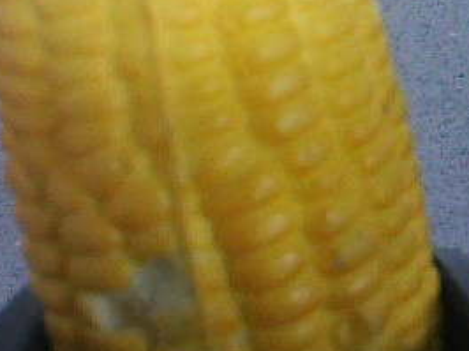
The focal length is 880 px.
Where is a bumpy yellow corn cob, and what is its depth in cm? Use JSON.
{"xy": [212, 171], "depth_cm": 8.7}
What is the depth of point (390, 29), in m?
0.57
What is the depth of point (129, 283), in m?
0.09
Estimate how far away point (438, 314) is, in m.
0.10
